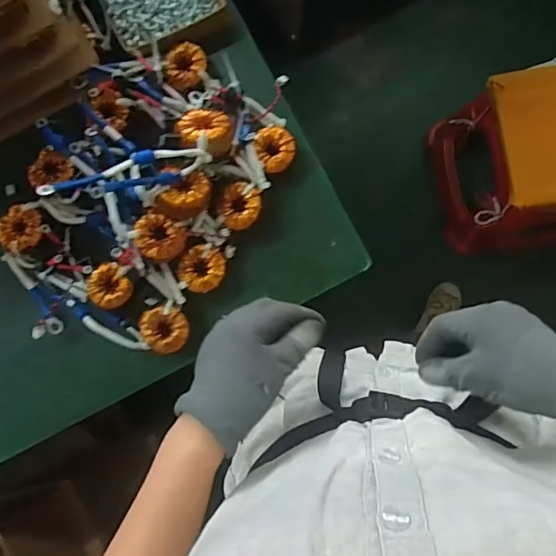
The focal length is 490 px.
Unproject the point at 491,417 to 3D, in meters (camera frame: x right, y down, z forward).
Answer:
(0.190, 0.122, 0.438)

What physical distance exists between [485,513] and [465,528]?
14mm

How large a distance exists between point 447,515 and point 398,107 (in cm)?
126.3

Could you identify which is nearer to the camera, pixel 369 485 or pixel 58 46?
pixel 369 485

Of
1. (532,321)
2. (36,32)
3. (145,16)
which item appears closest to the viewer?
(532,321)

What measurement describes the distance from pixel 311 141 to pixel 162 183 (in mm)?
932

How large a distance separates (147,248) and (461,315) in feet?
1.146

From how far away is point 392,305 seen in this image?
1386 millimetres

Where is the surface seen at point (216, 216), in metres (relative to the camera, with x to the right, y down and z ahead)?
(-0.075, -0.078, 0.607)

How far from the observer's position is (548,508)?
0.780 ft

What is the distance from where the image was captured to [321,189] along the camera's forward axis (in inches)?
24.22

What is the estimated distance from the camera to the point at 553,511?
235 mm

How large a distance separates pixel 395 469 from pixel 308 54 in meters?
1.286

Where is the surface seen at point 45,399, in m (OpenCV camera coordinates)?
(-0.285, 0.146, 0.647)

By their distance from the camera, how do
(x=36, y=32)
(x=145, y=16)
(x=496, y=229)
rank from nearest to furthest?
(x=36, y=32)
(x=145, y=16)
(x=496, y=229)

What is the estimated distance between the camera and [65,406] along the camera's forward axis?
2.074 ft

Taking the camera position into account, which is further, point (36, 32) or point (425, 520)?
point (36, 32)

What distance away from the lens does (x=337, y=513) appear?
0.860ft

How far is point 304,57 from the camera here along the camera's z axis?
4.412ft

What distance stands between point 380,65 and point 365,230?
1.531ft

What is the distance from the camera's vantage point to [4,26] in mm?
490

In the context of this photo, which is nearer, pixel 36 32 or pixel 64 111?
pixel 36 32

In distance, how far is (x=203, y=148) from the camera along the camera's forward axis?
20.93 inches
